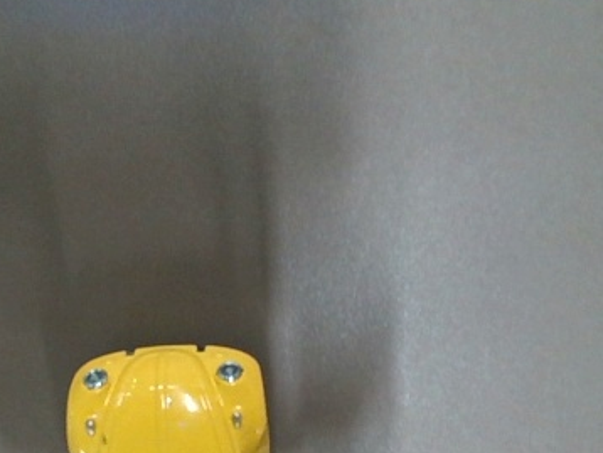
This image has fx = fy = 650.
What's the depth to pixel (x=125, y=352)?
Answer: 14.3cm
Tell me if pixel (x=187, y=73) is nearer to the camera than 9cm.
Answer: no
In this picture, how far from the camera is pixel (x=406, y=366)?
Answer: 16.2cm
What's the depth to pixel (x=538, y=31)?
Answer: 16.0cm
